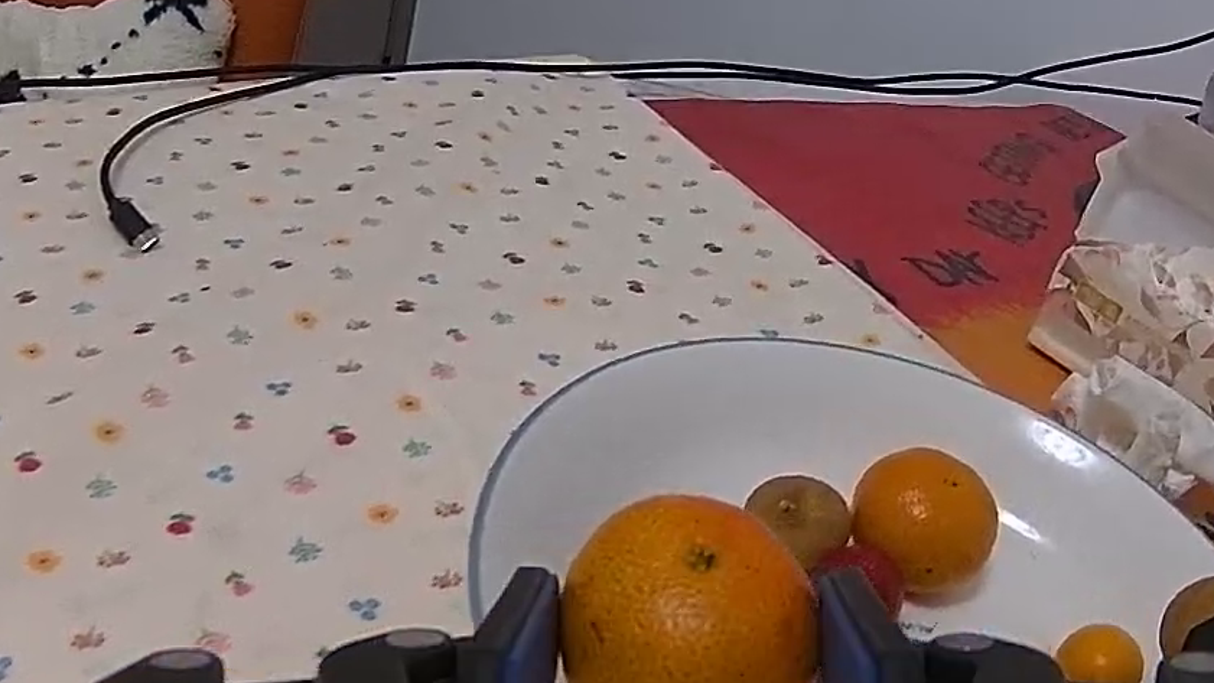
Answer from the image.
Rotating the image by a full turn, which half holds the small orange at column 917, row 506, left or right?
right
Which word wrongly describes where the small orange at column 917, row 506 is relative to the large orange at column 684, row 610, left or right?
left
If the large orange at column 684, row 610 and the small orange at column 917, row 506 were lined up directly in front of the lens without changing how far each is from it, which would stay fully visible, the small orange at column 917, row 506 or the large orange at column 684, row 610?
the large orange
